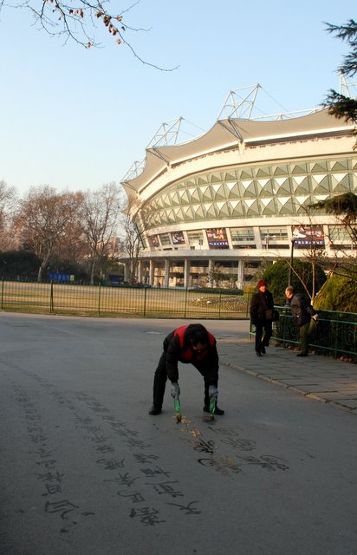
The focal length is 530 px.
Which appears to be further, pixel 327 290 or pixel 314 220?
pixel 314 220

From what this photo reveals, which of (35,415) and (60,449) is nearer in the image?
(60,449)

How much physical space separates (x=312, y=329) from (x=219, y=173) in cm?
6929

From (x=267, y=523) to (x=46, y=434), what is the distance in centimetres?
270

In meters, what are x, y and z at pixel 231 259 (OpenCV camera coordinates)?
(8.01, -2.67, 79.06)

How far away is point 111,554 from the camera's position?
308 centimetres

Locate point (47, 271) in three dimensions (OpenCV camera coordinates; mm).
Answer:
(-19271, -827, 77250)

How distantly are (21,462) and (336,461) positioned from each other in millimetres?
2910

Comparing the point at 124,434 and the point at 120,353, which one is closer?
the point at 124,434

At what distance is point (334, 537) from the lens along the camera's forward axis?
3396mm

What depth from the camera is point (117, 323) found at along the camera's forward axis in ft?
68.8

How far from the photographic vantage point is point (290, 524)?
3.55m

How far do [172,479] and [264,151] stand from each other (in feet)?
233

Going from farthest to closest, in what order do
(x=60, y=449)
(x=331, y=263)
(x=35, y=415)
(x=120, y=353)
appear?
1. (x=331, y=263)
2. (x=120, y=353)
3. (x=35, y=415)
4. (x=60, y=449)

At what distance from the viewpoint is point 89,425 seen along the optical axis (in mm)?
5844

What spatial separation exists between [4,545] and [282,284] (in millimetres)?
15949

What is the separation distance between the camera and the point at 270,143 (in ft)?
236

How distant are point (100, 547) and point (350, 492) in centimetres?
211

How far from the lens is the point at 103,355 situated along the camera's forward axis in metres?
11.7

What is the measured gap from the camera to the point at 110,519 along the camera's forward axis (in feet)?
11.6

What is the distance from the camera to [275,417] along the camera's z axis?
668 cm

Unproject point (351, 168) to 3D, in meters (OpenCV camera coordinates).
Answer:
(21.93, -13.79, 66.75)

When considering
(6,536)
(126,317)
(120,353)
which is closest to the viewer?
(6,536)
